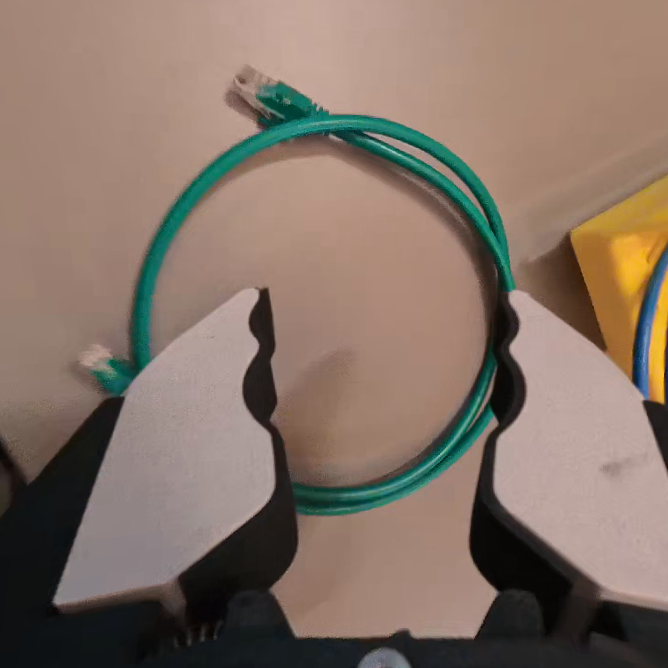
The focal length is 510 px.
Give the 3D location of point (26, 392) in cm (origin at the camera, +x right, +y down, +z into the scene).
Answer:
(-11.2, 2.2, 20.5)

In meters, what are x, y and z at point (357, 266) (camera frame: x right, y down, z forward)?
(0.013, -0.030, 0.227)

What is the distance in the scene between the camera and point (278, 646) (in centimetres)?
5.4

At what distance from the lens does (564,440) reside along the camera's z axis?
7.9 centimetres

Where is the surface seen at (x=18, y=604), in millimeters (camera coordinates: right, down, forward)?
(-36, 32, 65)

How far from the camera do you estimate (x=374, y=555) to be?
0.843ft

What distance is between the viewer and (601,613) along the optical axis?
0.06 metres

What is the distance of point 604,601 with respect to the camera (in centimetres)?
5.9

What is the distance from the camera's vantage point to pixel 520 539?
0.07 m

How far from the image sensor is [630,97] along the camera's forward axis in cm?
24.3

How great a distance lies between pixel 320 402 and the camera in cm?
23.4

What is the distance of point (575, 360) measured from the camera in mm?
96
